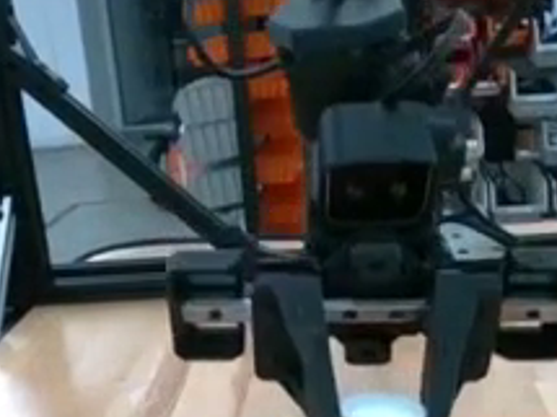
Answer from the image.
Need depth of the point at [503, 288] from the camera. -> 14.8 in
Depth to the point at [431, 234], please. -> 15.1 in
How much further from the lens than the point at [384, 353] is the point at [177, 407]? -> 5.9 in
What's the distance to the point at [172, 413] from the camera position? -> 21.4 in
Report the depth value at the point at [55, 19]. -> 189.6 in
The point at [322, 19] is less than 30 in from camera, true? True or false? -> True
